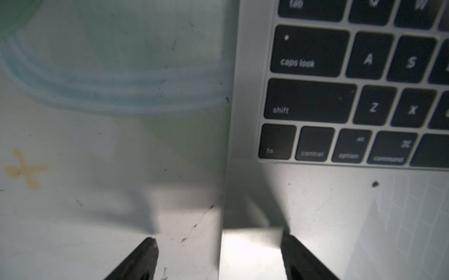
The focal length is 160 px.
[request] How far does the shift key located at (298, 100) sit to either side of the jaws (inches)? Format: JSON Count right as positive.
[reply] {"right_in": 1.4}
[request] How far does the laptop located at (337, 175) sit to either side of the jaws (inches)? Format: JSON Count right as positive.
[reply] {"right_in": 2.4}
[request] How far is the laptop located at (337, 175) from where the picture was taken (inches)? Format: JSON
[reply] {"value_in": 3.2}
